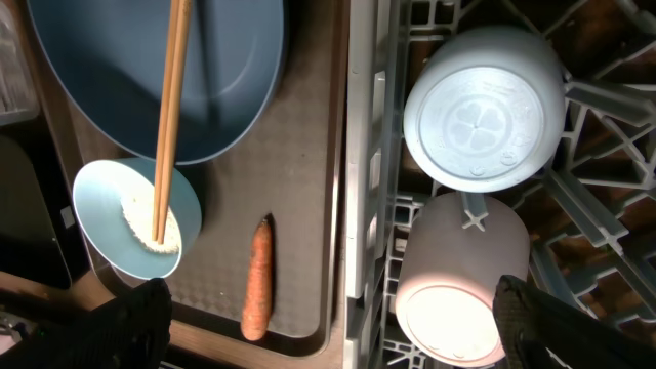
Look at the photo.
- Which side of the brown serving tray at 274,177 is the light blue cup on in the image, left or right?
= left
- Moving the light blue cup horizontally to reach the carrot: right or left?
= right
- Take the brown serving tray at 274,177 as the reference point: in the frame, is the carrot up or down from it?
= down
